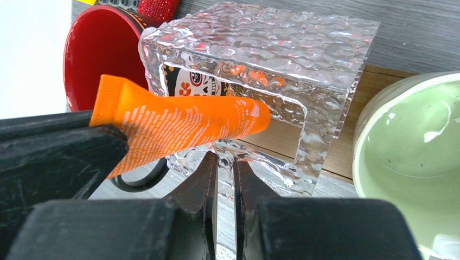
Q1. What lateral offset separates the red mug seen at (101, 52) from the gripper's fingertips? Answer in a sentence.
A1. The lateral offset of the red mug seen at (101, 52) from the gripper fingertips is 10.6 cm left.

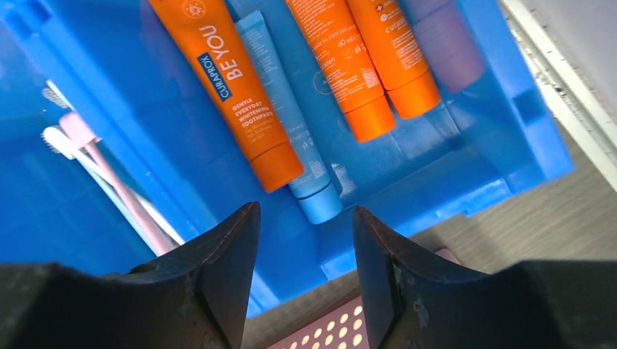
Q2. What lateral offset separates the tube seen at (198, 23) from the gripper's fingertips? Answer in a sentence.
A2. The lateral offset of the tube seen at (198, 23) from the gripper fingertips is 6.7 cm left.

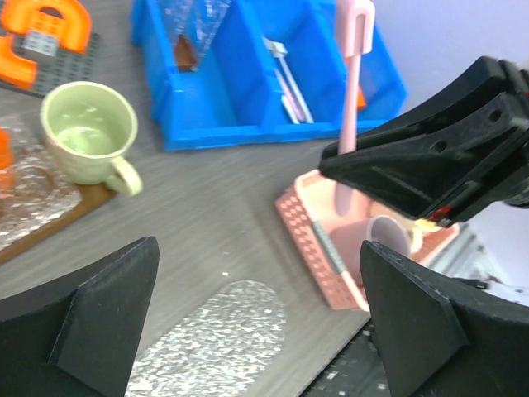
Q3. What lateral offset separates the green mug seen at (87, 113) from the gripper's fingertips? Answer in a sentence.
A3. The lateral offset of the green mug seen at (87, 113) from the gripper fingertips is 19.8 cm left.

